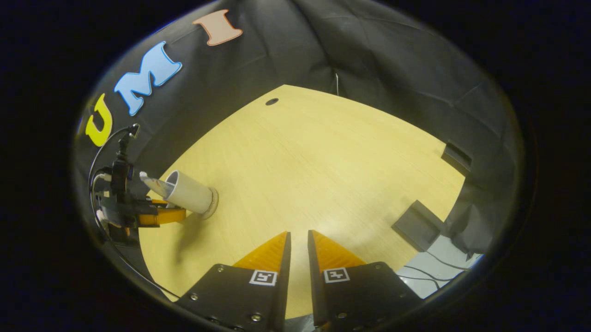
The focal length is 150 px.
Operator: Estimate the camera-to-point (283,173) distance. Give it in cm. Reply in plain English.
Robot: The camera is 30.4 centimeters from point (283,173).
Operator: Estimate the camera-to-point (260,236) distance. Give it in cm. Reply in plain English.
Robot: The camera is 23.3 centimeters from point (260,236).
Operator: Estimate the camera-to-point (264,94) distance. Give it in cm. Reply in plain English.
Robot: The camera is 64.8 centimeters from point (264,94).
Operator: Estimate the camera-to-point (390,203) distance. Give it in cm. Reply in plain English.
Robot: The camera is 19.2 centimeters from point (390,203).
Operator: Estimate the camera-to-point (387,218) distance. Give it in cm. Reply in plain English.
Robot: The camera is 18.1 centimeters from point (387,218).
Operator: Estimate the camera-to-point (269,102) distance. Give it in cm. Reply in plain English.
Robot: The camera is 55.7 centimeters from point (269,102).
